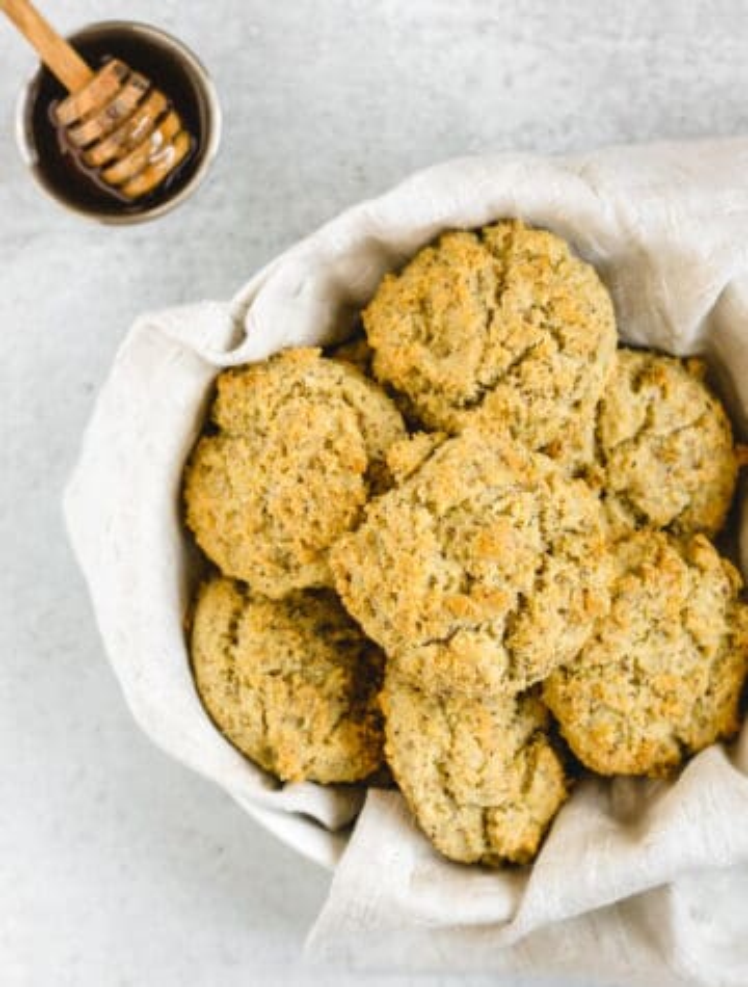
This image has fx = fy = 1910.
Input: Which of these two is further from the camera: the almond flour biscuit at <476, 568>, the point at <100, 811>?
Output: The point at <100, 811>.
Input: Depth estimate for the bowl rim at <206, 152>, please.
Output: 55.0 cm.
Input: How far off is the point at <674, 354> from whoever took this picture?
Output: 53.9 cm.
